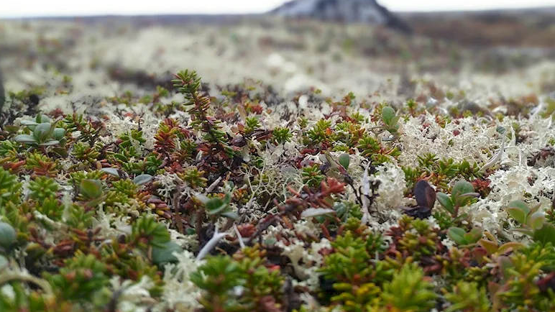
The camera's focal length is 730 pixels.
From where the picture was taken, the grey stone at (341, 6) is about 447.0 cm away.
